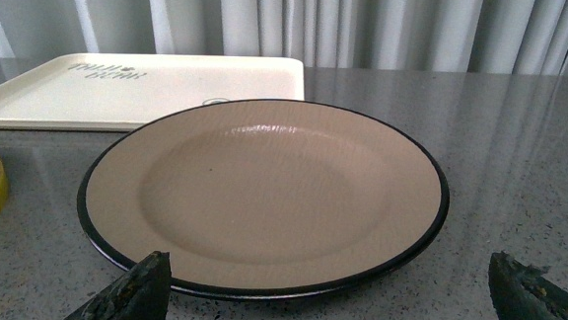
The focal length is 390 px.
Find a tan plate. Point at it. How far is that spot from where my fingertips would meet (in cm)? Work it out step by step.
Where the fingertips would meet: pixel (320, 264), depth ~ 10.0 cm
Tan plate: pixel (270, 198), depth ~ 27.1 cm
Forward = object depth - fingertip depth = 27.1 - 10.0 = 17.1 cm
Right of the fingertips ~ -2.1 cm
Down from the fingertips ~ -0.7 cm
Total distance = sqrt(forward**2 + right**2 + down**2) = sqrt(17.1**2 + (-2.1)**2 + (-0.7)**2) = 17.2 cm
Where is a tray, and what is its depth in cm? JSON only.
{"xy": [116, 92], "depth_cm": 51.1}
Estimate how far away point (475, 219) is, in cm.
28.6
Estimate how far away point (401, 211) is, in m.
0.22
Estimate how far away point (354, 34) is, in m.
0.62
